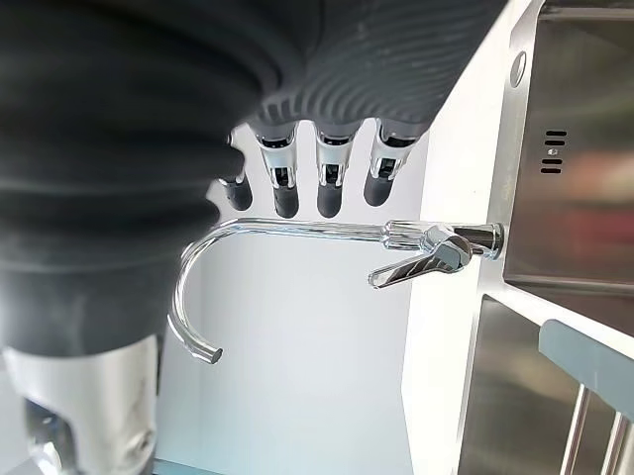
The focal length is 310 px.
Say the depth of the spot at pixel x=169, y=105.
5.0 cm

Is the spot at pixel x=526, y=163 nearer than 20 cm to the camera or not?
no

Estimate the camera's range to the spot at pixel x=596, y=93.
31.6 cm

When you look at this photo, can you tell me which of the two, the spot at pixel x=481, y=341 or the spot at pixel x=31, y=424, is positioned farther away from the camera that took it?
the spot at pixel x=481, y=341

